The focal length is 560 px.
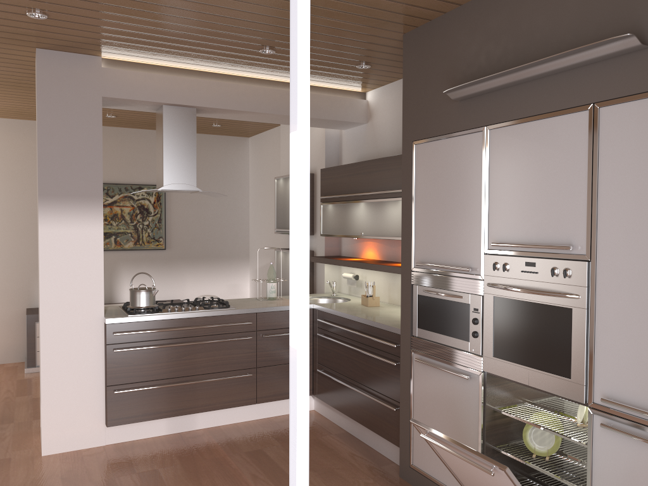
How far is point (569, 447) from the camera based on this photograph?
9.41ft

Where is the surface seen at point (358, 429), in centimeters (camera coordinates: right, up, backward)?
(25, -136, -407)

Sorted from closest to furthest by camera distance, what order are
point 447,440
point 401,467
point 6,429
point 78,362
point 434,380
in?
point 447,440 → point 434,380 → point 401,467 → point 78,362 → point 6,429

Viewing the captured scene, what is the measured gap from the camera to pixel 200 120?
6.23 metres

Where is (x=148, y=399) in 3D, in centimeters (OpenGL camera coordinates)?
(-125, -111, -399)

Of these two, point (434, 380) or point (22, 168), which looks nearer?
point (434, 380)

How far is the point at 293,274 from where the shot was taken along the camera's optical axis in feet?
2.70

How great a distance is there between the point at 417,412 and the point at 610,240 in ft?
5.26

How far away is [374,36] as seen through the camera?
341cm

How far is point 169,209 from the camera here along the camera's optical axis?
699 centimetres

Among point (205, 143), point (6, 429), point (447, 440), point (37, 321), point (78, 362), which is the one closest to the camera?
point (447, 440)

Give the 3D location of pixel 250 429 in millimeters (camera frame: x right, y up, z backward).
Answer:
(-554, -1414, -4257)

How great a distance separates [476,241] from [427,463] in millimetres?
1344

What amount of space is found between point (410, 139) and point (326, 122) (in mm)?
1624

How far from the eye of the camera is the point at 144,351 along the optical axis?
13.0 ft

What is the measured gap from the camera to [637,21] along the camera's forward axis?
208 cm

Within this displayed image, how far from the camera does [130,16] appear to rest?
122 inches

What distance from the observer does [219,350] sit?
4.22m

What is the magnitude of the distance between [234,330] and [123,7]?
2.34m

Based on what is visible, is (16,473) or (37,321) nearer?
(16,473)

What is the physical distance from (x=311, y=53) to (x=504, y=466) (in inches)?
110

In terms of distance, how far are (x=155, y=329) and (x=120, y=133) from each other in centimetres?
353

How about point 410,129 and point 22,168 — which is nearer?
point 410,129
